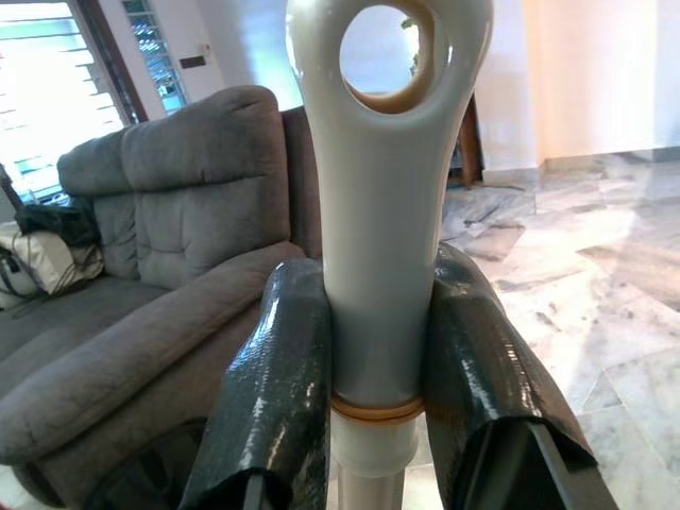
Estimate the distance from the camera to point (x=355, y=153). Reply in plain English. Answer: Point (x=355, y=153) sits 2.5 inches from the camera.
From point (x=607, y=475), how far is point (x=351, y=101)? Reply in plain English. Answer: Point (x=351, y=101) lies at a distance from point (x=607, y=475) of about 41.6 inches.
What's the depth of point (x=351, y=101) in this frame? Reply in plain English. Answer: By my estimate, point (x=351, y=101) is 2.4 inches from the camera.
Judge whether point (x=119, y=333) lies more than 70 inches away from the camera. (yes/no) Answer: No
